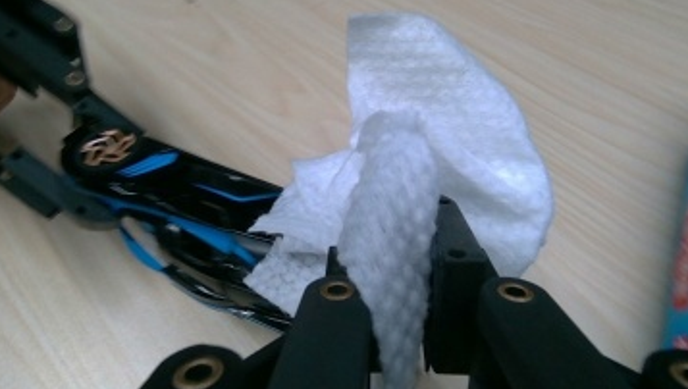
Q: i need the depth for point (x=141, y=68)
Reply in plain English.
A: From where the picture was taken, point (x=141, y=68) is about 27.5 centimetres away.
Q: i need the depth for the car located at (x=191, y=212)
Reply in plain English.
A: From where the picture was taken, the car located at (x=191, y=212) is about 14.7 centimetres away.
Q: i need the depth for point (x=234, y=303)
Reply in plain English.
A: From where the picture was taken, point (x=234, y=303) is about 16.3 centimetres away.
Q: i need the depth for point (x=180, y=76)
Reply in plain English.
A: From where the picture was taken, point (x=180, y=76) is about 26.9 centimetres away.
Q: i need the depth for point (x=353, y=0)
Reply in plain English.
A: From where the picture was taken, point (x=353, y=0) is about 31.8 centimetres away.
